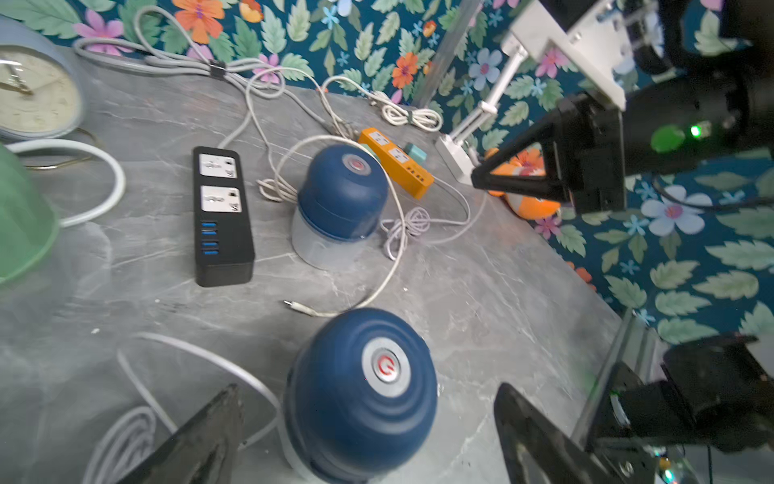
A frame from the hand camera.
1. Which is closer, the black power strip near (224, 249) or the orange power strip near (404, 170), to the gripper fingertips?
The black power strip.
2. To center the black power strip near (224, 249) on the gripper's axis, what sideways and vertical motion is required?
13.5 cm left, 2.7 cm down.
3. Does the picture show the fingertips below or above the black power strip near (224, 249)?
Below.
